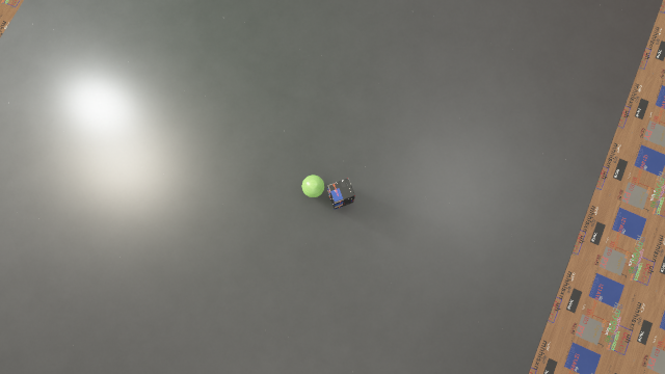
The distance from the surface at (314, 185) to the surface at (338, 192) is 6.0 cm.
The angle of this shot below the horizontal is 79°.
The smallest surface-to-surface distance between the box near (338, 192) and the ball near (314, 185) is 0.8 cm.
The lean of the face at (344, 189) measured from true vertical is 90°.
